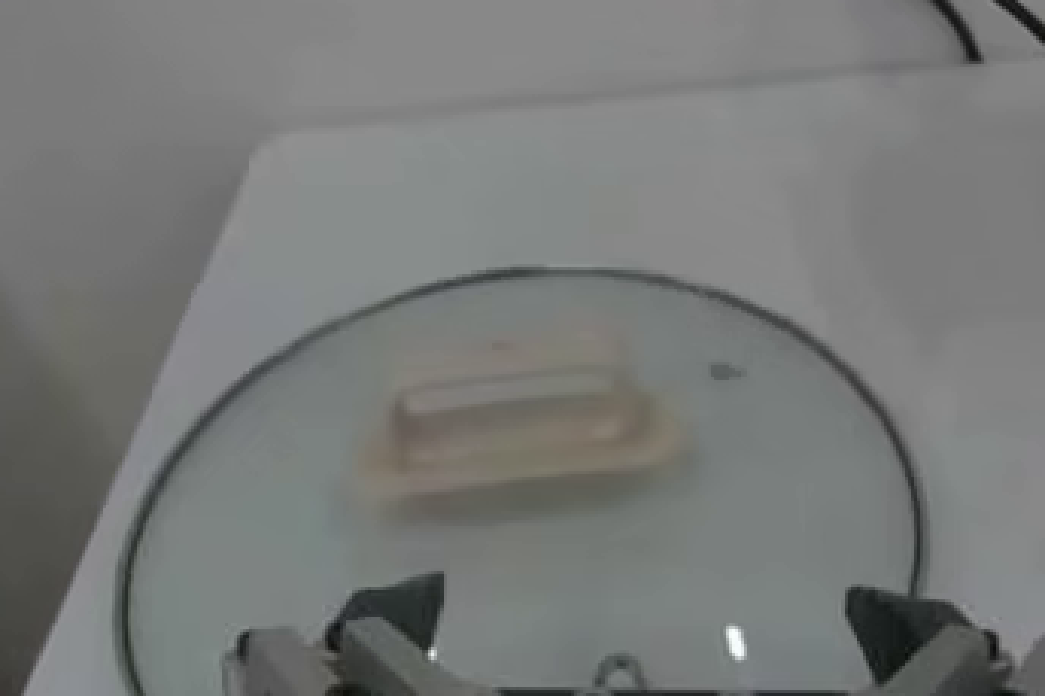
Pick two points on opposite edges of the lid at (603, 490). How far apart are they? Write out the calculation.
Physical size ~ 28.2 cm
Edge pixels: (121, 568), (901, 443)
Apparent size = sqrt((901 - 121)**2 + (568 - 443)**2) = 790 px
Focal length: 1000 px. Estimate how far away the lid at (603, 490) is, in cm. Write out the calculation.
Distance from the camera = focal length * physical size / apparent size = 1000 * 28.2 / 790 = 35.7 cm
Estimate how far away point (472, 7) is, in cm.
58.2
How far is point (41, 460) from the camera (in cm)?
72.9
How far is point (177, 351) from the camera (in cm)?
44.8
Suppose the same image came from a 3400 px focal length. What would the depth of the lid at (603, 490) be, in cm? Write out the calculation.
Distance from the camera = focal length * physical size / apparent size = 3400 * 28.2 / 790 = 121.4 cm
